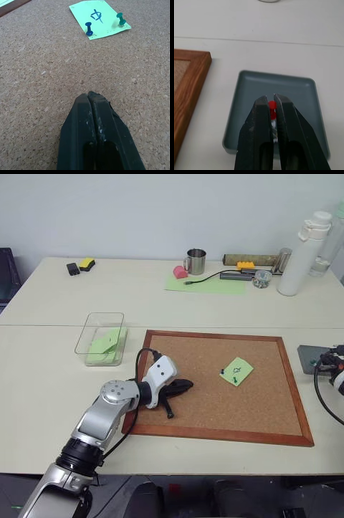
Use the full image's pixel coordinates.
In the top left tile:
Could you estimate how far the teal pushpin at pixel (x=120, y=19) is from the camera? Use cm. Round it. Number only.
17
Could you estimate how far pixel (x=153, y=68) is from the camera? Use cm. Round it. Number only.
13
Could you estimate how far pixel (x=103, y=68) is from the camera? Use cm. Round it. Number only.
13
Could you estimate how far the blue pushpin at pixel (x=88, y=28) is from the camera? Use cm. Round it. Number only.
15
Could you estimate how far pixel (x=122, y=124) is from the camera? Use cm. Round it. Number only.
7
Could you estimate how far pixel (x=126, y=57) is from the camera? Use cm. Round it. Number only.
14
